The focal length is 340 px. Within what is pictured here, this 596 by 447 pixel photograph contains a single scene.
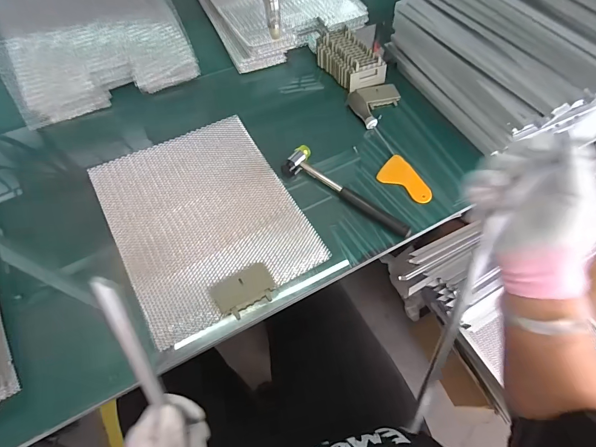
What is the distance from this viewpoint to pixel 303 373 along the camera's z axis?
69.0 centimetres

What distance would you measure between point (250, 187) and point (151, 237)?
176 mm

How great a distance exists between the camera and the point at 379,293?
1193 mm

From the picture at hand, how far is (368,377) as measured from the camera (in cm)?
65.2

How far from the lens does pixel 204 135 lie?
62.3 cm

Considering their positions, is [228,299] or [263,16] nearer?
[228,299]

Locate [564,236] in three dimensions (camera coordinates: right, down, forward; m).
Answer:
(0.225, 0.011, 0.281)

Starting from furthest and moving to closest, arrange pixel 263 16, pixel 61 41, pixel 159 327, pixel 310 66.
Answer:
pixel 310 66
pixel 263 16
pixel 61 41
pixel 159 327

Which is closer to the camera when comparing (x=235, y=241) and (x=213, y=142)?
(x=235, y=241)

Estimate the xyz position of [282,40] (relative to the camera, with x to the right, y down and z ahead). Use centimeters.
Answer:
(-3.2, -36.9, 68.6)

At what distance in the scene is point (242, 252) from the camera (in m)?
0.527

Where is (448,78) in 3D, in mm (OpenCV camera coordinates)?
(281, -270, 628)

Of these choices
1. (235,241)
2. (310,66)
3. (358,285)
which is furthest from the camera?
(358,285)

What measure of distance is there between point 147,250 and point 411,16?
61.3 cm

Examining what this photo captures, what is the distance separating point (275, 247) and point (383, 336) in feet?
2.600

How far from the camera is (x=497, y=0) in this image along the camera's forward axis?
50.4 centimetres

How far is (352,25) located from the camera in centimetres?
72.9

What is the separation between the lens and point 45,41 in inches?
22.93

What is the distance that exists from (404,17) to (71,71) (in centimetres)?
59.7

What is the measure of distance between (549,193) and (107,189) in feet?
1.924

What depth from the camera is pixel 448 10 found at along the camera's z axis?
559mm

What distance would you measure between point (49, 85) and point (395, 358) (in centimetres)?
116.3

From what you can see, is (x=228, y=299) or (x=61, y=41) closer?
(x=228, y=299)
